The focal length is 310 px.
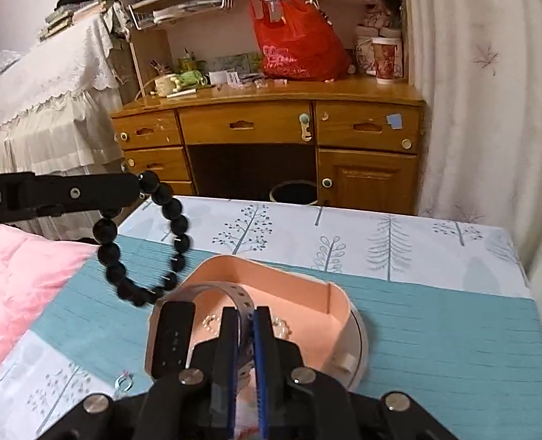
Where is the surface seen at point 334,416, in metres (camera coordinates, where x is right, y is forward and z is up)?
(0.016, 0.061, -0.046)

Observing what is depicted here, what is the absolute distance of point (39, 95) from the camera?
116.8 centimetres

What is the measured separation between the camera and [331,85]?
97.6 cm

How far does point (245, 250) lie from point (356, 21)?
119.7 cm

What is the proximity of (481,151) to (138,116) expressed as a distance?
1.144 m

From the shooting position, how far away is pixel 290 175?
1509mm

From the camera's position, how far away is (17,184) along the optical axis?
8.2 centimetres

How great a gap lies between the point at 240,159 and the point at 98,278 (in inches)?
46.50

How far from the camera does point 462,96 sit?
0.488 m

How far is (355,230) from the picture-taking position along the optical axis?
1.433ft

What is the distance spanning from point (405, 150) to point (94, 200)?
3.106 ft

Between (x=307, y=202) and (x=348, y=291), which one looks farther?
(x=307, y=202)

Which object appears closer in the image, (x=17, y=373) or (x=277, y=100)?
(x=17, y=373)

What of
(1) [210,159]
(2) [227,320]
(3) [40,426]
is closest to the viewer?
(2) [227,320]

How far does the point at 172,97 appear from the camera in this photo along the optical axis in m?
1.112

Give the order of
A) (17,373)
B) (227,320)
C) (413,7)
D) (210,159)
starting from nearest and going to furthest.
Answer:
(227,320), (17,373), (413,7), (210,159)

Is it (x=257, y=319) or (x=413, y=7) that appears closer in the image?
(x=257, y=319)

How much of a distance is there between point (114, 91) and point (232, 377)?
147.9 centimetres

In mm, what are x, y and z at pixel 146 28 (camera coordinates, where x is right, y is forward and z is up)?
(-536, 1104, 874)

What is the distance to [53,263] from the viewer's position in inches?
25.07

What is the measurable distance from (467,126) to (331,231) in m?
0.381

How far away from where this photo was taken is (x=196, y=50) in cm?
137.8

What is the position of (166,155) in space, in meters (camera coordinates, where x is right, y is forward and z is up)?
(-0.413, 1.165, 0.261)
